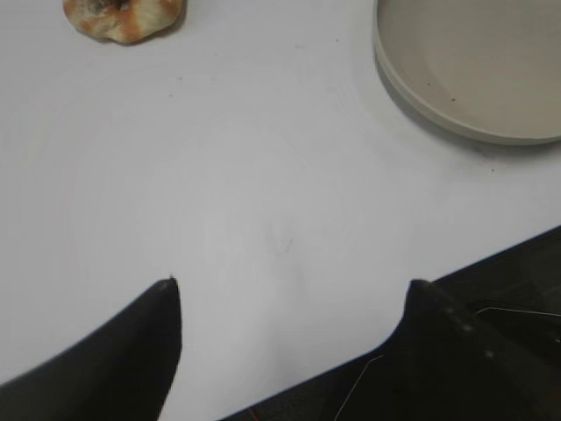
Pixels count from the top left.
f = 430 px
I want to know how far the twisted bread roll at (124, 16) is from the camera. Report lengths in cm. 37.7 cm or so.
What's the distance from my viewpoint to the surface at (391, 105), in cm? Its depth is about 36.0 cm.
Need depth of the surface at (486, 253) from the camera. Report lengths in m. Somewhere near 0.315 m.
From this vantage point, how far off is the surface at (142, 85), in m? It's 0.372 m away.
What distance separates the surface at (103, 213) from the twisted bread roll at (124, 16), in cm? Close to 17.5 cm.
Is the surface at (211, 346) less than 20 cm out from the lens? No
